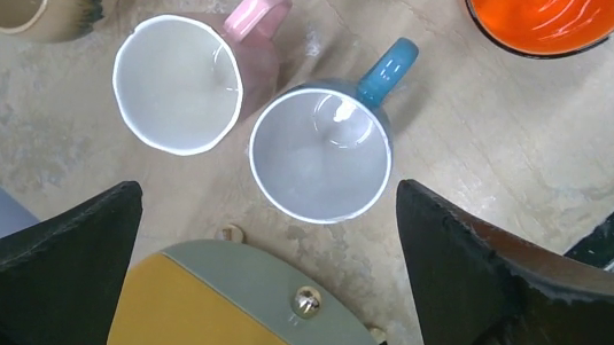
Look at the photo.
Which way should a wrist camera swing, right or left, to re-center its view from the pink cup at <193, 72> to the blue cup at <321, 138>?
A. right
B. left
A
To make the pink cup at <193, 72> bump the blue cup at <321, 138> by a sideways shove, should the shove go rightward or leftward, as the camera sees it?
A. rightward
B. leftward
A
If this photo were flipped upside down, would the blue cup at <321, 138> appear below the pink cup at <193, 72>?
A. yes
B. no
B
